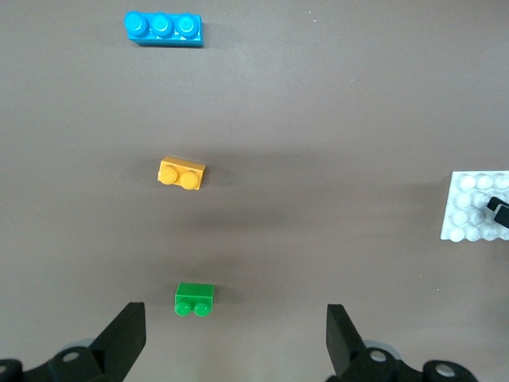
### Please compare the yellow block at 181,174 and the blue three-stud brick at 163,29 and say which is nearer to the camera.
The blue three-stud brick is closer to the camera.

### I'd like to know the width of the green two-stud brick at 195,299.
Around 6.3 centimetres, I'd say.

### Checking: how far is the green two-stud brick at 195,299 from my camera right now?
Estimated at 51.8 centimetres.

